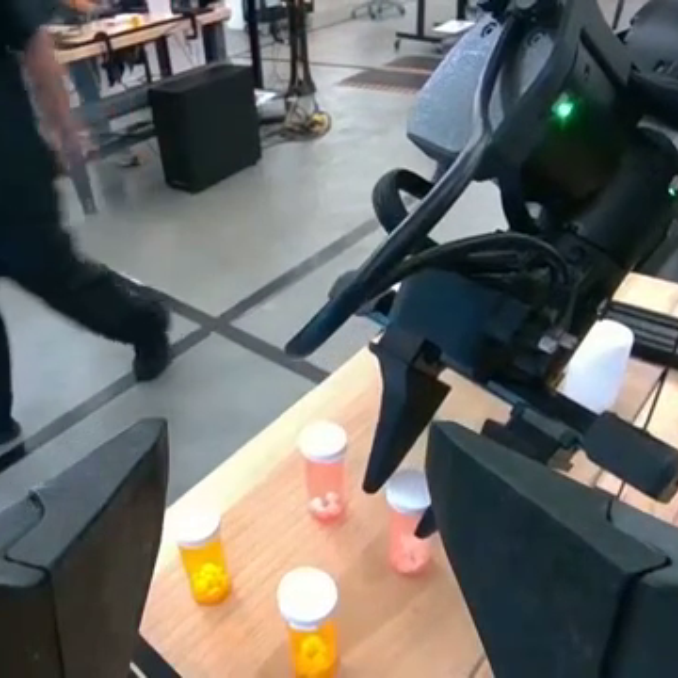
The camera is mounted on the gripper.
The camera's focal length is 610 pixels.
Give the along-axis distance from the fingertip plane to the pink bottle at (322, 435).
=> Around 8.5 inches forward.
how far left or right do the fingers have to go to be in line with the pink bottle at (322, 435)
=> Looks like 1.1 inches to the right.
Up or down relative to the camera picture to get the arm pointing at the white cap at (307, 594)?
=> The gripper should go down.
what's the forward distance to the white cap at (307, 594) from the fingertips along the gripper's axis
=> Still 4.8 inches.
